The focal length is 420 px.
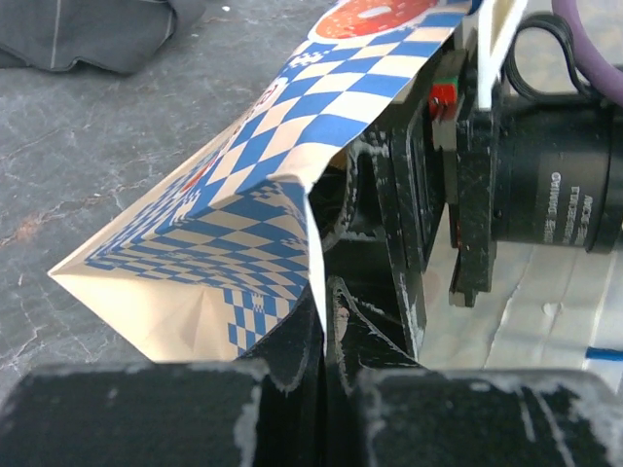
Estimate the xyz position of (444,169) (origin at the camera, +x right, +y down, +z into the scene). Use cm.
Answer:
(4.3, -2.1, 13.5)

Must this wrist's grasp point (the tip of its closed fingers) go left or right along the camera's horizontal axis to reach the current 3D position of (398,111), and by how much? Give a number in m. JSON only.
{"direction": "right", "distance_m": 0.018}

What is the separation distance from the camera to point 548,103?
0.14 meters

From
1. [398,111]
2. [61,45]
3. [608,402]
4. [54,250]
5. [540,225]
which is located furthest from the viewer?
[61,45]

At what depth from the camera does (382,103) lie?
0.10m

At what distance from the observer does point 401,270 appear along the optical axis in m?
0.13

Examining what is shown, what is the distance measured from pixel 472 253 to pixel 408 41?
73 mm

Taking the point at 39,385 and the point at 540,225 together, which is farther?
the point at 540,225

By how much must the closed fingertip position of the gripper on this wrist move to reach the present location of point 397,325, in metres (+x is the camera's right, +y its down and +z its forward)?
(0.027, 0.015, 0.007)

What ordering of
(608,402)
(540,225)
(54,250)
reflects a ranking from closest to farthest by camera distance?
(608,402) → (540,225) → (54,250)

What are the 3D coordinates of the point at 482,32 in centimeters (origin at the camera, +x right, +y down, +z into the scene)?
(4.7, -5.5, 11.3)

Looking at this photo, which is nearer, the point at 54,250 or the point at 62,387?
the point at 62,387

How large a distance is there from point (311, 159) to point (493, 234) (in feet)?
0.27

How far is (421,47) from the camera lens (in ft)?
0.37

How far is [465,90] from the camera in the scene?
121 millimetres

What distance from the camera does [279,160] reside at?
10.9 cm

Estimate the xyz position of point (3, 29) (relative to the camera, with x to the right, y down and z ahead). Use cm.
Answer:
(-22.4, -14.9, 31.5)

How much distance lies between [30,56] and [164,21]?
0.343ft

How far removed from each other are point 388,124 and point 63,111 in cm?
32.7

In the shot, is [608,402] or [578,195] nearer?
[608,402]

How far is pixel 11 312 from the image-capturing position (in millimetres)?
282

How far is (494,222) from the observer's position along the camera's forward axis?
0.14 m

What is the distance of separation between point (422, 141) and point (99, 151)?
0.30 meters

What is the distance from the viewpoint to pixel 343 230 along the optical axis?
135 mm

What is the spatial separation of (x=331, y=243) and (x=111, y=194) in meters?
0.25

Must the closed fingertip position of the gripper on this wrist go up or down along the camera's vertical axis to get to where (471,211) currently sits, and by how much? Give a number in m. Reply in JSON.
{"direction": "up", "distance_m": 0.026}

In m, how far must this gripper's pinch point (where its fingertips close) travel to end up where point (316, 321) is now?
0.05
